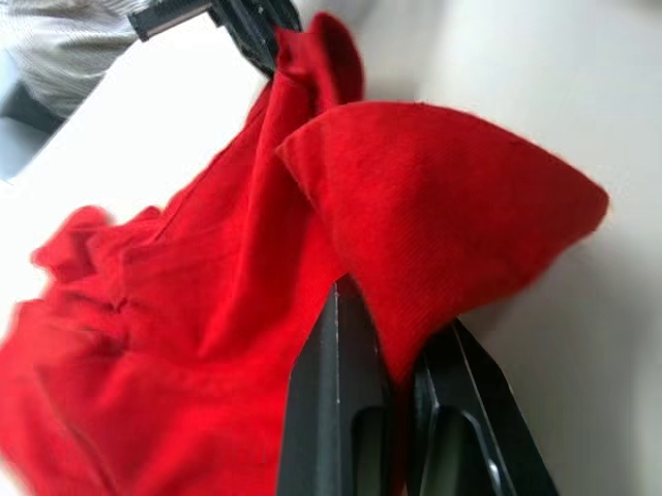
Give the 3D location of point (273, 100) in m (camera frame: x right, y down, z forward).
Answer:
(-0.021, -0.053, 0.147)

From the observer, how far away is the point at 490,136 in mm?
66

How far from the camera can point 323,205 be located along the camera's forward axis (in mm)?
85

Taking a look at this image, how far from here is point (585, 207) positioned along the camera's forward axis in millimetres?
71

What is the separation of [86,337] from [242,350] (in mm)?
84

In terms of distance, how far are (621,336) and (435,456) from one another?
0.057 m

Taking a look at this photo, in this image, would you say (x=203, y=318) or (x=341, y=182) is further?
(x=203, y=318)

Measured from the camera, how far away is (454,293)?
0.062 meters

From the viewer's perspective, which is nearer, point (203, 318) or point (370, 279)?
point (370, 279)

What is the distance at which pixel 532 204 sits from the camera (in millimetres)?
65

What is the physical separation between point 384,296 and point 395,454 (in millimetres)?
25

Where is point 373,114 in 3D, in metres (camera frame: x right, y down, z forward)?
(0.008, -0.025, 0.076)

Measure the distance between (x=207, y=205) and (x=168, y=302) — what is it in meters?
0.039

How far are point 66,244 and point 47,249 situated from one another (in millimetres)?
19

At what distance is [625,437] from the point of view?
0.269ft

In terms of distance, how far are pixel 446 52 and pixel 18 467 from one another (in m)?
0.252

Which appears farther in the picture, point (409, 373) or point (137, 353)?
point (137, 353)

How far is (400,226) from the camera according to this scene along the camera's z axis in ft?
0.207

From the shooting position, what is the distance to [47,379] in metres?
0.156

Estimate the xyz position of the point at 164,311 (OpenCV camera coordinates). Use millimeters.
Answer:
(-60, 23, 146)

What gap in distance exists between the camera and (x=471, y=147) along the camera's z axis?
0.065 meters
